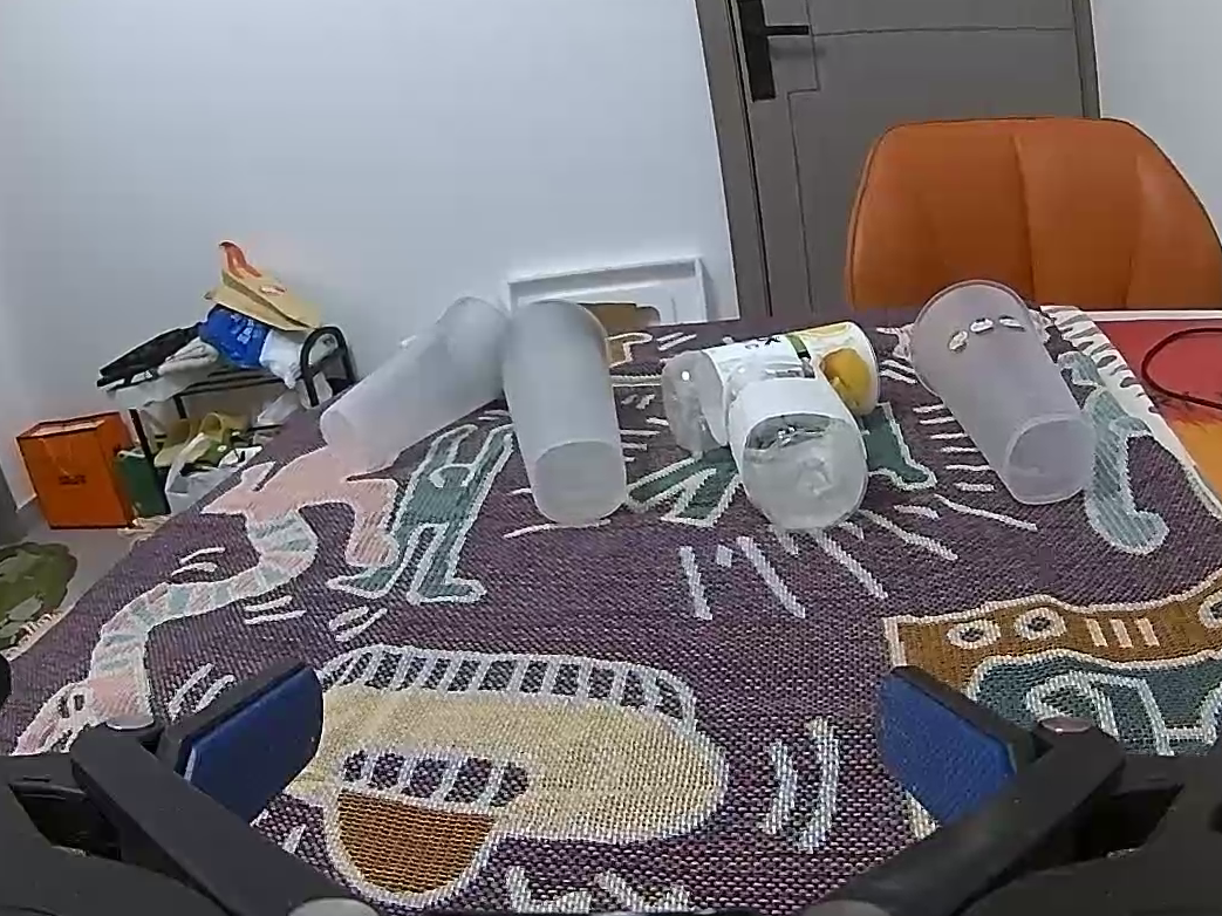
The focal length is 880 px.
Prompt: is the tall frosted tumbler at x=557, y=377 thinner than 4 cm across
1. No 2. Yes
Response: 1.

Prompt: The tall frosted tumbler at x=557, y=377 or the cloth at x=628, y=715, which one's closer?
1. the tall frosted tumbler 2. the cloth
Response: 2.

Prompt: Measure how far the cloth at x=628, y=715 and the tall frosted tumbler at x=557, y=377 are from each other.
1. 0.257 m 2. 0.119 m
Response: 1.

